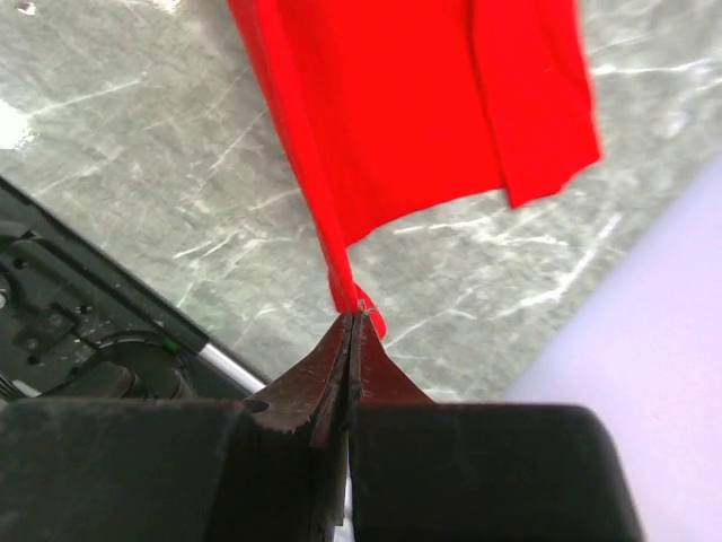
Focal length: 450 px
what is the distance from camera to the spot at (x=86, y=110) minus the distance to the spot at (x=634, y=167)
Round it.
roughly -16 cm
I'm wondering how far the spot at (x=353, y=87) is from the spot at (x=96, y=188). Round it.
roughly 17 cm
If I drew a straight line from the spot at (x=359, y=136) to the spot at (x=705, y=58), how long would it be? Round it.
roughly 34 cm
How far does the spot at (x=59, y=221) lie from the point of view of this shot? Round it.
roughly 25 cm
